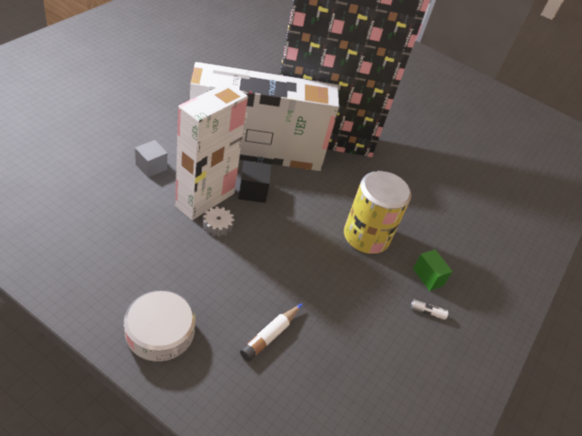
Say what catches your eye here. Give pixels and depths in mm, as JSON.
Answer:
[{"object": "box", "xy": [208, 148], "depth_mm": 770}]

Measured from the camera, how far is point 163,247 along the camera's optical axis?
2.660 feet

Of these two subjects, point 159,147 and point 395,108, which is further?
point 395,108

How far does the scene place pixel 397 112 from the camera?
1.132 m

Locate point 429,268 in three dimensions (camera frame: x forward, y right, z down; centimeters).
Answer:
(82.7, 20.1, 7.3)

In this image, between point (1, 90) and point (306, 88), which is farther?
point (1, 90)

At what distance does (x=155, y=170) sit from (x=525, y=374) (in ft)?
3.976

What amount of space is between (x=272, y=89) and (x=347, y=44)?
0.133 m

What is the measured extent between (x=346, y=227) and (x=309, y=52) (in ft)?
0.904

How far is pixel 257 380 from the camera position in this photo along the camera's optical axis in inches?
27.58

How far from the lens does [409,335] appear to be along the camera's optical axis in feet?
2.567

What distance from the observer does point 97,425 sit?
4.250 ft

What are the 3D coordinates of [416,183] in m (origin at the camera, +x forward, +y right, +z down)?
(0.999, 0.220, -0.061)

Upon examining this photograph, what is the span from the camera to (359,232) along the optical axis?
84.1cm

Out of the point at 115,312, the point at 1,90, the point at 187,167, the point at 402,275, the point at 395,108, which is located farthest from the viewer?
the point at 395,108

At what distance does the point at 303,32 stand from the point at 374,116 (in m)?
0.193

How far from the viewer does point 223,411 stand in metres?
0.667

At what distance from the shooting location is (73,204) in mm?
835
